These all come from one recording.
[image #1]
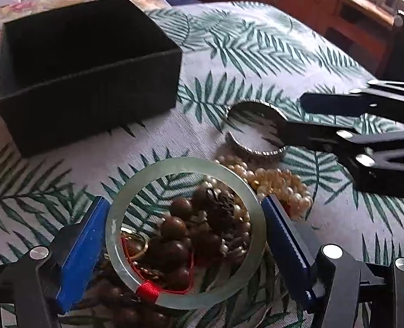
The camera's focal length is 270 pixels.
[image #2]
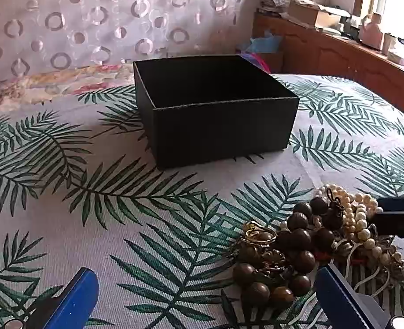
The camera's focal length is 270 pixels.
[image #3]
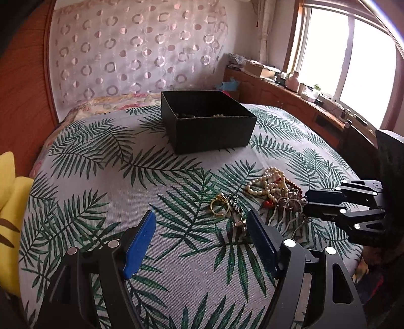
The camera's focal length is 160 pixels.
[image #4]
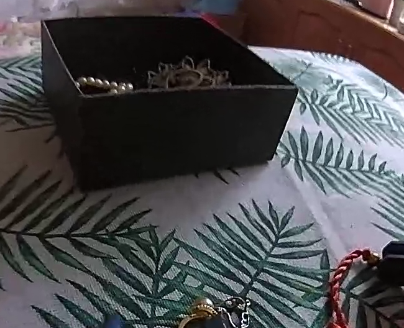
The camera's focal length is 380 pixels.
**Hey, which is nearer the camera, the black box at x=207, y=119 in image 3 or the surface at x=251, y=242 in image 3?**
The surface at x=251, y=242 in image 3 is nearer the lens.

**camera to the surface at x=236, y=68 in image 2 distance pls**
0.309 m from the camera.

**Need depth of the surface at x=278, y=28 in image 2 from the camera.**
Its depth is about 1.845 m.

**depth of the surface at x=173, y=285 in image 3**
It's 0.102 m away.

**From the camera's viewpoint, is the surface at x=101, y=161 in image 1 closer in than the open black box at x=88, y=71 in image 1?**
No.

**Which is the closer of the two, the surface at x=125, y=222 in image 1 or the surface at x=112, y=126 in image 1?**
Going with the surface at x=125, y=222 in image 1.

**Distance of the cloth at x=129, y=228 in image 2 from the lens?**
I'd say 0.174 m.

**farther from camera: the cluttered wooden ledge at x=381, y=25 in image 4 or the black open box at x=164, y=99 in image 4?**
The cluttered wooden ledge is the farther one.

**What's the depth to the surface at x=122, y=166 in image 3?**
Roughly 0.188 m.

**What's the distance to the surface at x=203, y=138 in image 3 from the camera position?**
That's 0.211 m.

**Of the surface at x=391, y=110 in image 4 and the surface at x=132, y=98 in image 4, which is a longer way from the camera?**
The surface at x=391, y=110 in image 4 sits farther back.

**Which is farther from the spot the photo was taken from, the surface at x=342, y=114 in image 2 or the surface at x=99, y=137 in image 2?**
The surface at x=342, y=114 in image 2 is further away.

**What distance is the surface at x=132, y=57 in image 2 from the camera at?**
The surface at x=132, y=57 in image 2 sits about 1.963 m away.

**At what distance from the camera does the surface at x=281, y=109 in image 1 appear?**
Estimated at 0.235 m.

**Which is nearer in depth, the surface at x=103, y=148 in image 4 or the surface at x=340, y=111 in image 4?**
The surface at x=103, y=148 in image 4 is nearer the lens.

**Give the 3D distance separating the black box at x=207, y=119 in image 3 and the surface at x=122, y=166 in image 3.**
Looks like 0.128 m.

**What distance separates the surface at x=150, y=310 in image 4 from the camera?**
It's about 0.146 m away.

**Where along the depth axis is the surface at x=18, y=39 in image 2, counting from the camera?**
1.498 m.

